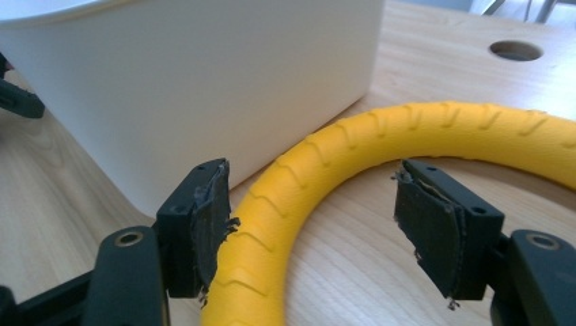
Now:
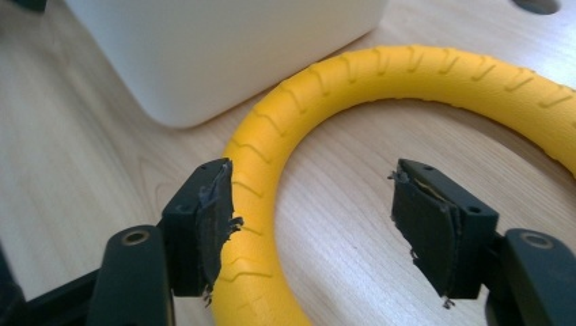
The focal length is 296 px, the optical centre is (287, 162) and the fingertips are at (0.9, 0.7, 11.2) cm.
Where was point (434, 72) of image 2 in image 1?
[437, 127]
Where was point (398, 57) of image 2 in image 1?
[397, 117]
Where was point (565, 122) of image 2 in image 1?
out of view
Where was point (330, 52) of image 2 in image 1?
[325, 122]
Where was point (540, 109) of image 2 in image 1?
[564, 150]
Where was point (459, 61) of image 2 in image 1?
[461, 113]
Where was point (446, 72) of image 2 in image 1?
[450, 125]
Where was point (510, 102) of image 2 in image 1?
[529, 147]
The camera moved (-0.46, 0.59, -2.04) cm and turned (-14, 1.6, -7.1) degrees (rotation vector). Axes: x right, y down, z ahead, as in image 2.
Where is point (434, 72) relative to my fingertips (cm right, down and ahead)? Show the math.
Match in image 1: (437, 127)
Lens distortion: small
With the camera's turn undone = (437, 127) rotated by (14, -1.6, 7.1) degrees = (442, 71)
Shift in x = 442 − 434 = 8 px, too small to triangulate
Depth ≈ 21.9 cm
Right of the camera = (x − centre x) × depth / focal length = (434 − 287) × 21.9 / 296 = 10.9 cm
Down from the camera = (y − centre y) × depth / focal length = (72 − 162) × 21.9 / 296 = -6.7 cm
Offset = (right, down, depth) − fingertips = (10.9, -6.7, 21.9) − (0.9, 0.7, 11.2) = (10.0, -7.4, 10.7) cm
Between the fingers? no
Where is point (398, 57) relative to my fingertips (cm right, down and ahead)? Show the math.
Match in image 1: (397, 117)
Lens distortion: small
With the camera's turn undone = (397, 117) rotated by (14, -1.6, 7.1) degrees = (404, 54)
Shift in x = 404 − 398 = 6 px, too small to triangulate
Depth ≈ 21.9 cm
Right of the camera = (x − centre x) × depth / focal length = (398 − 287) × 21.9 / 296 = 8.2 cm
Down from the camera = (y − centre y) × depth / focal length = (57 − 162) × 21.9 / 296 = -7.8 cm
Offset = (right, down, depth) − fingertips = (8.2, -7.8, 21.9) − (0.9, 0.7, 11.2) = (7.3, -8.5, 10.7) cm
Between the fingers? no
